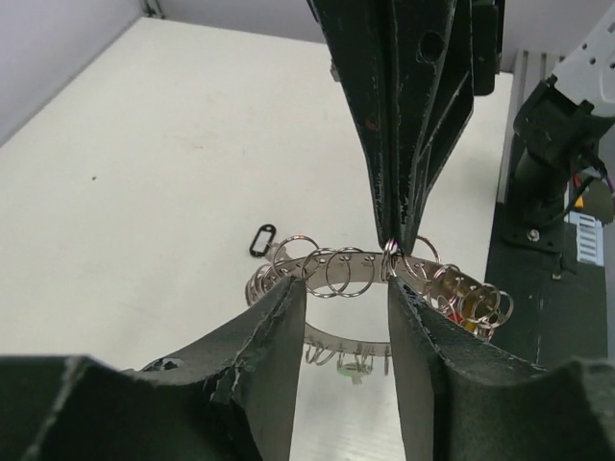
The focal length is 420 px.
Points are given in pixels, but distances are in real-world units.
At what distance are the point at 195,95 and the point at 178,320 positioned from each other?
381 millimetres

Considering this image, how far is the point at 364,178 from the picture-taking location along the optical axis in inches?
21.17

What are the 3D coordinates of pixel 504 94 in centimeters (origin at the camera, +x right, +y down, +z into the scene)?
(30.0, -20.8, 61.0)

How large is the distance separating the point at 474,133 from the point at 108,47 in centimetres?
66.0

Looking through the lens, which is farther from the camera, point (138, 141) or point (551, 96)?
point (138, 141)

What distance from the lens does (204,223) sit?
52.2 cm

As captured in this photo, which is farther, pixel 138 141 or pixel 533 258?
pixel 138 141

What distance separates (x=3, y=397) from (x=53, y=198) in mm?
624

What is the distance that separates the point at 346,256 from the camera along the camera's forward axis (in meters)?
0.177

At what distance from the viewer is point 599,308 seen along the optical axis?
0.408 metres

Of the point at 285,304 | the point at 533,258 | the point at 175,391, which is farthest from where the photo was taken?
the point at 533,258

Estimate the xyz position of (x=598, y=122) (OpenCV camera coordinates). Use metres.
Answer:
(0.283, -0.106, 0.377)

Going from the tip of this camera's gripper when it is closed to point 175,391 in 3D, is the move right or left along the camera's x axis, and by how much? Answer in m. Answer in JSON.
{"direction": "left", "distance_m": 0.027}

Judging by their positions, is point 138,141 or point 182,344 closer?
point 182,344

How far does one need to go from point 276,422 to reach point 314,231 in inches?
16.03

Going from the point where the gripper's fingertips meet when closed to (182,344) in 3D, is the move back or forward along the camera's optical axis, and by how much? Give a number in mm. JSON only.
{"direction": "forward", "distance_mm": 283}

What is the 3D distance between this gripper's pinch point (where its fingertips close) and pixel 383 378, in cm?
27.4

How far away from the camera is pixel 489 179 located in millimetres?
522

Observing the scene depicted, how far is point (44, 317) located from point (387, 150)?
0.460 metres

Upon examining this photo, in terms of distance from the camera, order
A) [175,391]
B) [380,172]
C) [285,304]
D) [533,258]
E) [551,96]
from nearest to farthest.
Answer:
[175,391] < [285,304] < [380,172] < [551,96] < [533,258]

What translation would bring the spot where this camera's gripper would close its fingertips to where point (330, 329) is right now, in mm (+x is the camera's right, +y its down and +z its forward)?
(10, 81, 273)

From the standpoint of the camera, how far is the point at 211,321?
44.3 cm

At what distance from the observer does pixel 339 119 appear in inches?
23.96

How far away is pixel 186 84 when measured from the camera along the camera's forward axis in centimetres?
69.1

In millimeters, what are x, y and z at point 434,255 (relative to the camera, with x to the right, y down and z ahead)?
(144, 29, 459)

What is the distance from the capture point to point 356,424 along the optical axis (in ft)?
1.203

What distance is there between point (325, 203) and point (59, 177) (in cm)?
36.8
